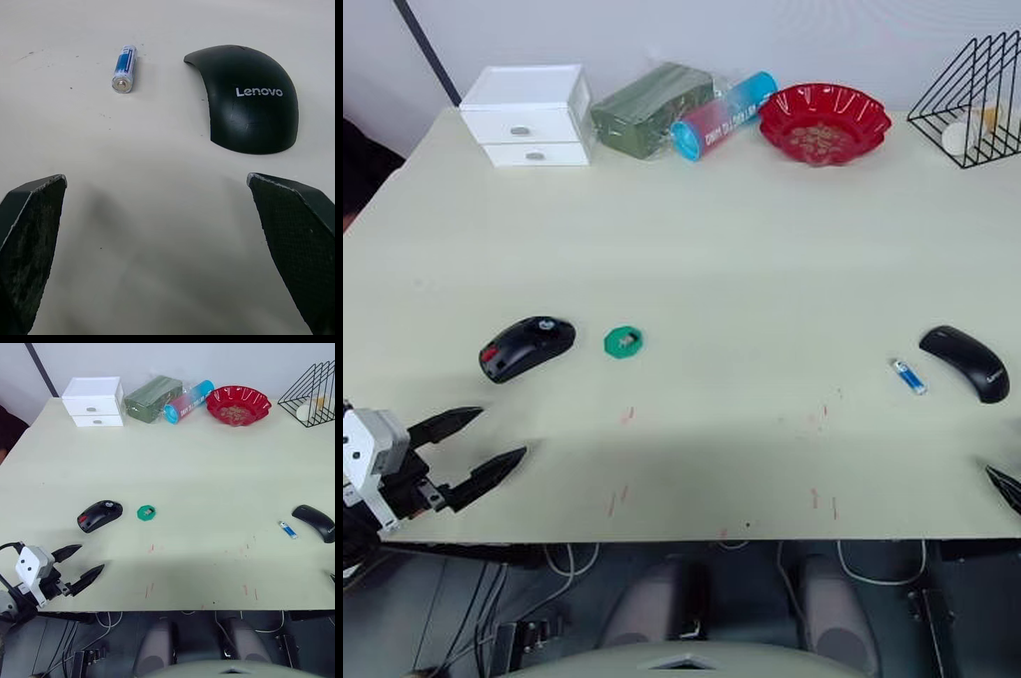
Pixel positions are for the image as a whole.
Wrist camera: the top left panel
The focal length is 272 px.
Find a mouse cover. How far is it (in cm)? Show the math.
Position in the image: (250, 98)
Opposite edges: (209, 111), (292, 83)
Size in pixels = sqrt((292 - 209)^2 + (111 - 83)^2) = 88 px
Real size ≈ 5.1 cm
Depth = focal length * real size / size in pixels = 272 * 5.1 / 88 = 15.8 cm
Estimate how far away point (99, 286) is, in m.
0.097
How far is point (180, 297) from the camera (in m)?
0.096
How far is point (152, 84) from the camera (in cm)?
18.9
